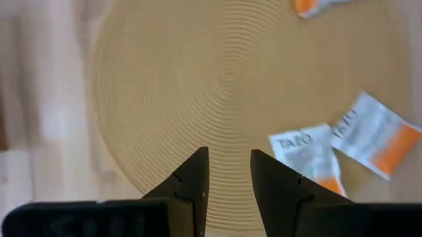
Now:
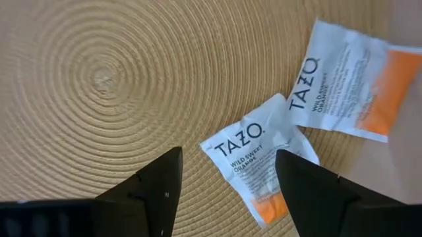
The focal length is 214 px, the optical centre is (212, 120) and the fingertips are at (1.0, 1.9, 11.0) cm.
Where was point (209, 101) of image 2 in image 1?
[284, 113]
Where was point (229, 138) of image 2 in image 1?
[289, 138]
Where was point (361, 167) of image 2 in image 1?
[368, 191]
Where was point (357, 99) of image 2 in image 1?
[375, 144]
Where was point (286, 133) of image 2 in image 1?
[324, 148]
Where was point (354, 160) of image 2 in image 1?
[364, 184]
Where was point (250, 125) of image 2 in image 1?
[305, 135]
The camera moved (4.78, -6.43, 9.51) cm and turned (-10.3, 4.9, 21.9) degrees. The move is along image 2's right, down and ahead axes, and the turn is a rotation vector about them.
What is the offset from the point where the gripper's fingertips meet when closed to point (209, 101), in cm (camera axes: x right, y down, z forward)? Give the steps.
Match in image 1: (284, 113)
Lens distortion: small
Corrected for the turn = (284, 113) rotated by (10.3, -4.9, -21.9) degrees = (251, 52)
Shift in y = 52 - 101 = -49 px
Pixels from centre = 52 - 120 = -68 px
Depth = (focal length * move down - pixels from centre * move ahead) / shift = (214 * (-6.43) - (-68) * 9.51) / (-49) = (-1376.02 - (-646.68)) / (-49) = -729.34 / (-49) = 14.9 cm
Right of the camera = (x - centre x) * depth / focal length = (209 - 212) * 14.9 / 214 = -0.2 cm
Down from the camera = (y - centre y) * depth / focal length = (101 - 120) * 14.9 / 214 = -1.3 cm
From the fingertips = (right, down, depth) - fingertips = (-0.2, -1.3, 14.9) - (1.0, 1.9, 11.0) = (-1.2, -3.2, 3.9) cm
Between the fingers? no
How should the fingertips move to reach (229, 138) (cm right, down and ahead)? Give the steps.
Match in image 1: (289, 138)
Lens distortion: small
Corrected for the turn = (289, 138) rotated by (10.3, -4.9, -21.9) degrees = (264, 74)
Shift in y = 74 - 138 = -64 px
Pixels from centre = 74 - 120 = -46 px
Depth = (focal length * move down - pixels from centre * move ahead) / shift = (214 * (-6.43) - (-46) * 9.51) / (-64) = (-1376.02 - (-437.46)) / (-64) = -938.56 / (-64) = 14.7 cm
Right of the camera = (x - centre x) * depth / focal length = (229 - 212) * 14.7 / 214 = 1.2 cm
Down from the camera = (y - centre y) * depth / focal length = (138 - 120) * 14.7 / 214 = 1.2 cm
From the fingertips = (right, down, depth) - fingertips = (1.2, 1.2, 14.7) - (1.0, 1.9, 11.0) = (0.2, -0.7, 3.7) cm
Between the fingers? no
